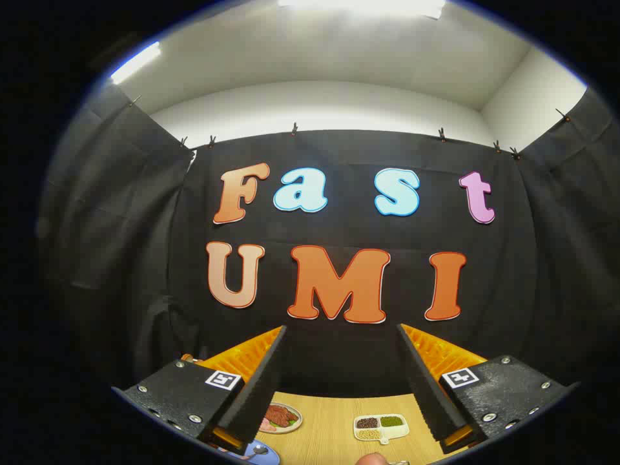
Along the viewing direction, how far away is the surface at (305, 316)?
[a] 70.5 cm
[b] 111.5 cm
[a] 70.5 cm
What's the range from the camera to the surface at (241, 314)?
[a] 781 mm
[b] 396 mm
[a] 781 mm
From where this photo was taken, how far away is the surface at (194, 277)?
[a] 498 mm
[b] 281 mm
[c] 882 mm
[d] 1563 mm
[c] 882 mm
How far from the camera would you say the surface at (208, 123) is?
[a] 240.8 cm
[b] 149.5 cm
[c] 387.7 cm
[b] 149.5 cm
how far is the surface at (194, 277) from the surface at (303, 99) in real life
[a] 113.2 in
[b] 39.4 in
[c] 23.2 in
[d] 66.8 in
[d] 66.8 in
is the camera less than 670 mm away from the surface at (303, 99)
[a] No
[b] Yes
[a] No
